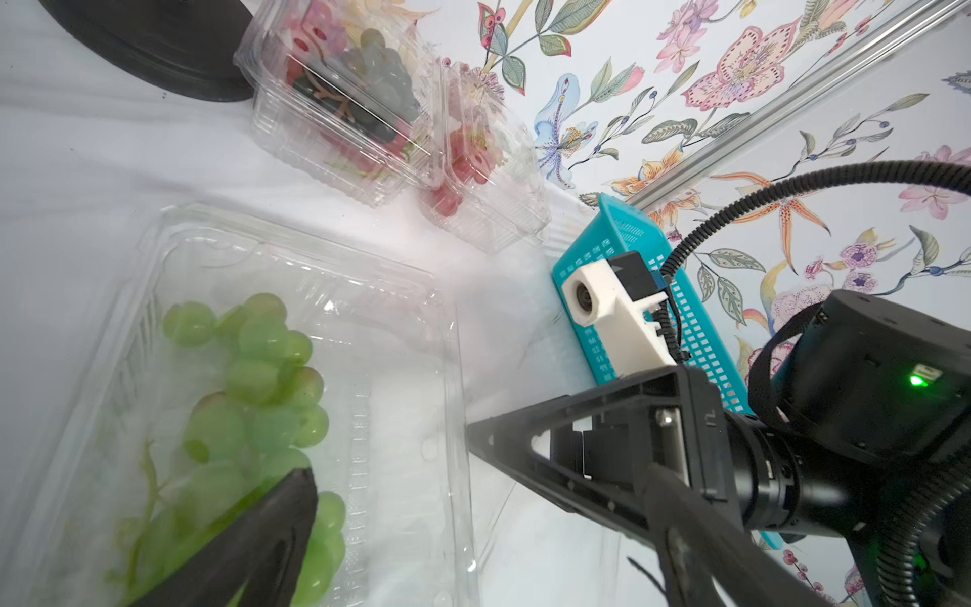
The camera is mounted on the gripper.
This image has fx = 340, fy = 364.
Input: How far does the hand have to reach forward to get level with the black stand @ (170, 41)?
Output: The black stand @ (170, 41): 17.4 centimetres.
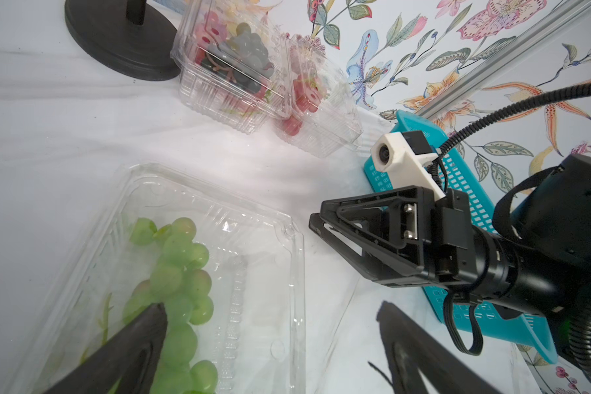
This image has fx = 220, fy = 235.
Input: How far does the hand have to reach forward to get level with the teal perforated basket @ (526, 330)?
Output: The teal perforated basket @ (526, 330): 9.5 centimetres.
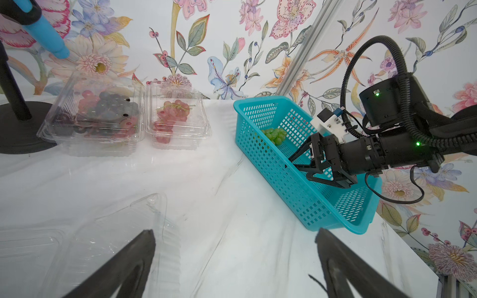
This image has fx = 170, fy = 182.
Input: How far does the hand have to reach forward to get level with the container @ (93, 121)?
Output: The container @ (93, 121): 18.8 centimetres.
